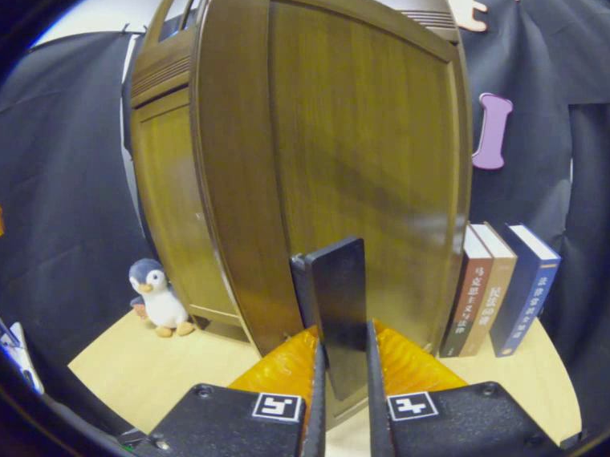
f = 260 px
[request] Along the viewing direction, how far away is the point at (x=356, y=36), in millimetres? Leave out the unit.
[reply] 135
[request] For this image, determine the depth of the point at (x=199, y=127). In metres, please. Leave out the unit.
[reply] 0.106
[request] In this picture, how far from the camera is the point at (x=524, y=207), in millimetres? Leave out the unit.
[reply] 684
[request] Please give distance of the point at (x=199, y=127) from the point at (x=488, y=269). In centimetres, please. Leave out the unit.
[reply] 41.2
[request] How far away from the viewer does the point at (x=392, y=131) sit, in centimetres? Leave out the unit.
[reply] 18.3
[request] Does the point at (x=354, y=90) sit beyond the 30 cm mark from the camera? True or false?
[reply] false
